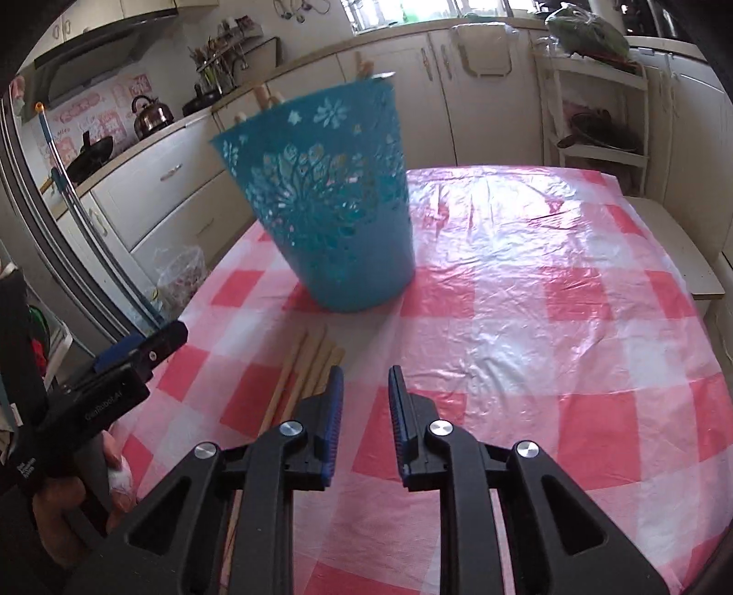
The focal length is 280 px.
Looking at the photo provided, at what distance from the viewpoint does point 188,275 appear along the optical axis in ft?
2.79

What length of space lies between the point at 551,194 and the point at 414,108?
2.924ft

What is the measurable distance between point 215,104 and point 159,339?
5.032ft

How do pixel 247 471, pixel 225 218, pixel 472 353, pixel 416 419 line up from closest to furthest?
pixel 247 471, pixel 416 419, pixel 472 353, pixel 225 218

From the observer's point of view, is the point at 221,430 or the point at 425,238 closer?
the point at 221,430

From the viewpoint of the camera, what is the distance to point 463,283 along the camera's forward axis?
0.21 m

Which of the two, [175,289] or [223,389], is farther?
[175,289]

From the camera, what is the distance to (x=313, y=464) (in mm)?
66

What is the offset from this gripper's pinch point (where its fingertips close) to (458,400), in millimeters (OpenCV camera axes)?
(51, 17, 19)

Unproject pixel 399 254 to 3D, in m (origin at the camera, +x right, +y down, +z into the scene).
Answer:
(0.024, -0.038, 0.201)

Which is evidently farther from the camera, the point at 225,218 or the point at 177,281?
the point at 225,218

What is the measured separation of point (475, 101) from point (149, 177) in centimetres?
134.8

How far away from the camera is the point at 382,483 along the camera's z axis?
12.6cm

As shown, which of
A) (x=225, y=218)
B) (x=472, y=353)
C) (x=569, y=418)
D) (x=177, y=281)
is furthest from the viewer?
(x=225, y=218)

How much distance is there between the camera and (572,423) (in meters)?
0.11

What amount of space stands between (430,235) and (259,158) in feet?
0.60

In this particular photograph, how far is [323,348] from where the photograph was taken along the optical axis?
204mm

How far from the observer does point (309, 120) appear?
0.11m

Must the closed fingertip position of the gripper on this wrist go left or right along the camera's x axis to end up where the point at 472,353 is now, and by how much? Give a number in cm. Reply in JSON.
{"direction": "right", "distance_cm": 6.5}

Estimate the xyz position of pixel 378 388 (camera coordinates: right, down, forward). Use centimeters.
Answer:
(0.7, 5.1, 16.9)

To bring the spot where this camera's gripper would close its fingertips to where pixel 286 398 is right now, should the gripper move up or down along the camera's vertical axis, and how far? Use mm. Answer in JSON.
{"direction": "down", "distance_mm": 27}

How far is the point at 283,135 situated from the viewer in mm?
116

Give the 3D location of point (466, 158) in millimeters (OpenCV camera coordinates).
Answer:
(405, -601, 976)

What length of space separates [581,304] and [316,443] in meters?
0.20

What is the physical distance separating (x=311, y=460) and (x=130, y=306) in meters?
0.94

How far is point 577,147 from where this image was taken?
1.815 ft

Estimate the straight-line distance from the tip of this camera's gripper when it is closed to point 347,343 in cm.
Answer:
7.5
